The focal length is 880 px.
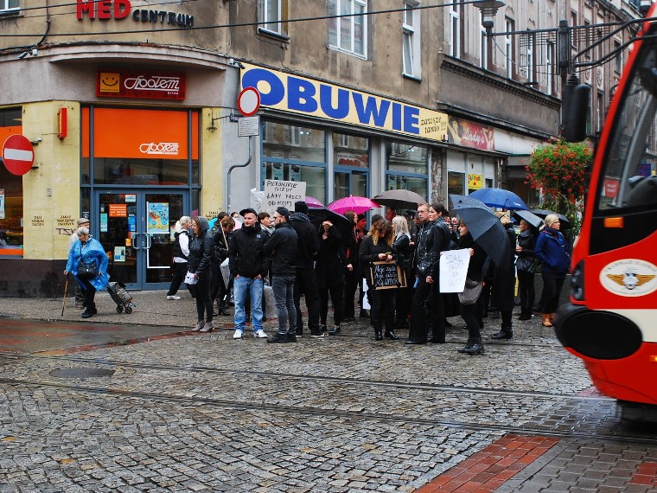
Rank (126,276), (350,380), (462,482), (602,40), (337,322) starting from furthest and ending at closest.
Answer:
1. (126,276)
2. (337,322)
3. (350,380)
4. (602,40)
5. (462,482)

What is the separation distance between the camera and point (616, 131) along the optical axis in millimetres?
6395

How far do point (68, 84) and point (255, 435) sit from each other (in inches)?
524

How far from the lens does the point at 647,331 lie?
6.07m

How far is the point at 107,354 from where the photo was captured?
35.2 ft

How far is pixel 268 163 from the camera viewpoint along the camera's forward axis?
786 inches

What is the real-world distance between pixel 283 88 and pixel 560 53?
25.9 ft

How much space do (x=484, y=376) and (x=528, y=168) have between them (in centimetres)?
1350

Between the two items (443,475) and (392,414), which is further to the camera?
(392,414)

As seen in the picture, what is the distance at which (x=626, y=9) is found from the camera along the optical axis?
140 ft

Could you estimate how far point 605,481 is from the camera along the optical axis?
5.30 m

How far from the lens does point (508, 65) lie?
103ft

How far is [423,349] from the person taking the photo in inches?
432

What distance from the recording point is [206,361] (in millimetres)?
10186

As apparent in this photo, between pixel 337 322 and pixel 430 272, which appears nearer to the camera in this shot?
pixel 430 272

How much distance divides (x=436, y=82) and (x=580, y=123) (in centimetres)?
2030

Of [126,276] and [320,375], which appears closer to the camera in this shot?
[320,375]

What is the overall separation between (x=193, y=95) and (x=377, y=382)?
450 inches

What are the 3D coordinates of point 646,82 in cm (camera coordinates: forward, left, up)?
(627, -227, 117)

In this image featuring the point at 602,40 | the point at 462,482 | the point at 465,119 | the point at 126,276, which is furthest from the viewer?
the point at 465,119

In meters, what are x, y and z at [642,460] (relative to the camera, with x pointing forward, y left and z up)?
(5.78, -2.08, -1.41)

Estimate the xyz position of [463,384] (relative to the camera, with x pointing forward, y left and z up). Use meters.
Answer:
(8.59, -1.32, -1.35)

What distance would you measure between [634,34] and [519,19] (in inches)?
1044
